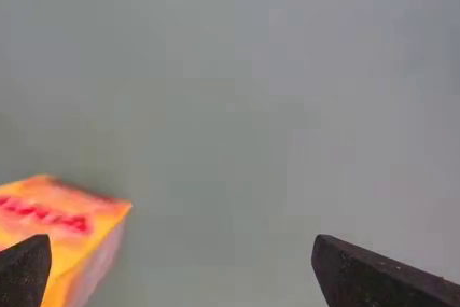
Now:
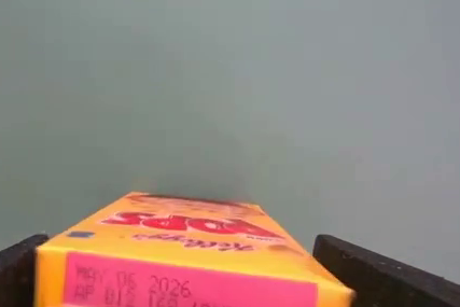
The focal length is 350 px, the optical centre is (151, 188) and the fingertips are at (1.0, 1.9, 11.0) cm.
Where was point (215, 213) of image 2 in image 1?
[77, 207]
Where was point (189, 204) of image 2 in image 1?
[71, 195]
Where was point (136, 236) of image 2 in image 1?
out of view
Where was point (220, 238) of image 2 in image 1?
[38, 229]
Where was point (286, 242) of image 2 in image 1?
[82, 239]
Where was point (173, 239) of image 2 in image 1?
[4, 224]
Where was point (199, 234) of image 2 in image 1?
[28, 223]
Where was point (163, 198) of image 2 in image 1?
[58, 186]
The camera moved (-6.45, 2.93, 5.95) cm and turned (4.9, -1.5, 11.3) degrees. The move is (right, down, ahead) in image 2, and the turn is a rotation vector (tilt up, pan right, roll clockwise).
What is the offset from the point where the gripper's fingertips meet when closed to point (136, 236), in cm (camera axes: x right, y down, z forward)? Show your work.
In image 1: out of view, so can't triangulate
Depth ≈ 9.2 cm
Right of the camera = (x - centre x) · depth / focal length = (136 - 151) · 9.2 / 350 = -0.4 cm
Down from the camera = (y - centre y) · depth / focal length = (236 - 188) · 9.2 / 350 = 1.3 cm
Offset = (right, down, depth) - fingertips = (-0.4, 1.3, 9.2) - (1.0, 1.9, 11.0) = (-1.4, -0.6, -1.8) cm
Would closing now pinch that exact spot? maybe
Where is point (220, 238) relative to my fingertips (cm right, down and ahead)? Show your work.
In image 1: (38, 229)
Lens distortion: small
With the camera's turn undone = (38, 229) rotated by (-4.9, 1.5, -11.3) degrees = (59, 280)
Disparity in x = 59 - 220 = -161 px
Pixels from centre = 59 - 151 = -92 px
Depth = (focal length · move right - pixels from centre · move ahead) / disparity = (350 · (-6.45) - (-92) · 5.95) / (-161) = (-2257.5 - (-547.4)) / (-161) = -1710.1 / (-161) = 10.6 cm
Right of the camera = (x - centre x) · depth / focal length = (220 - 151) · 10.6 / 350 = 2.1 cm
Down from the camera = (y - centre y) · depth / focal length = (238 - 188) · 10.6 / 350 = 1.5 cm
Offset = (right, down, depth) - fingertips = (2.1, 1.5, 10.6) - (1.0, 1.9, 11.0) = (1.1, -0.4, -0.4) cm
Would closing now pinch that exact spot? yes
